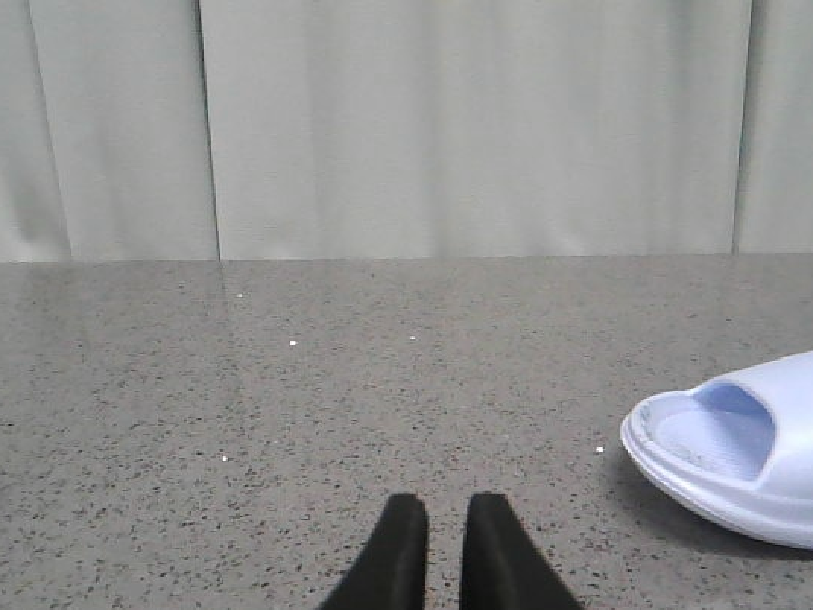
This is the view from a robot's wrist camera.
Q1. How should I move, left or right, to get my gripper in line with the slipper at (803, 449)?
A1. right

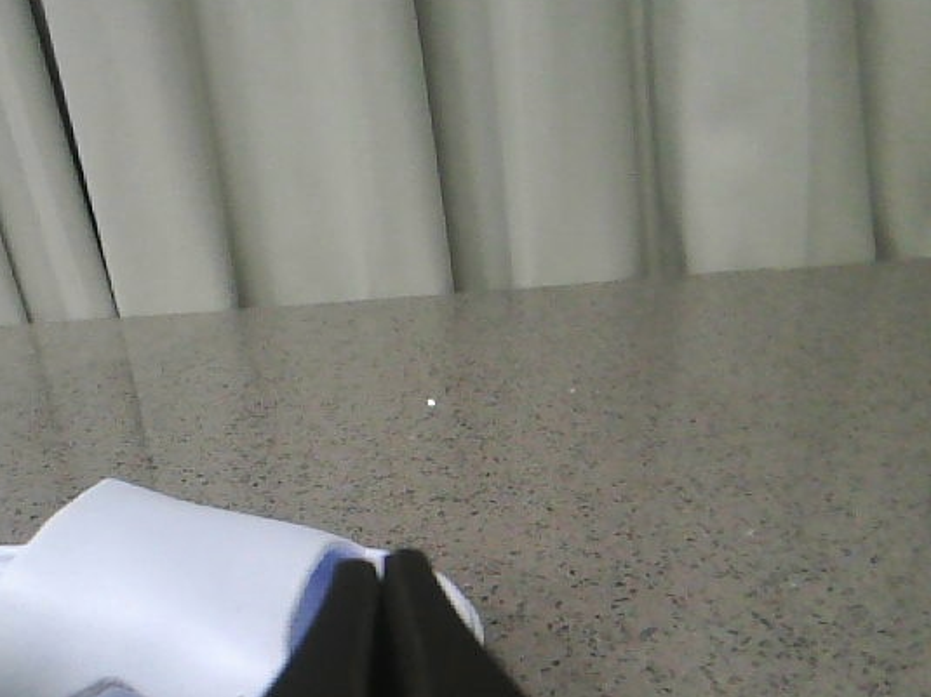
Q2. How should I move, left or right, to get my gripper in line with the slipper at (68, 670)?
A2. left

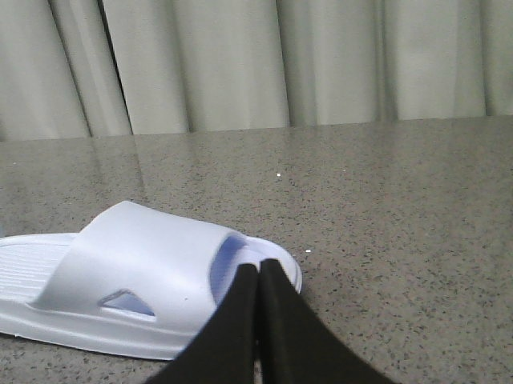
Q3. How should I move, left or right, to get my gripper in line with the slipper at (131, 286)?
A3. left

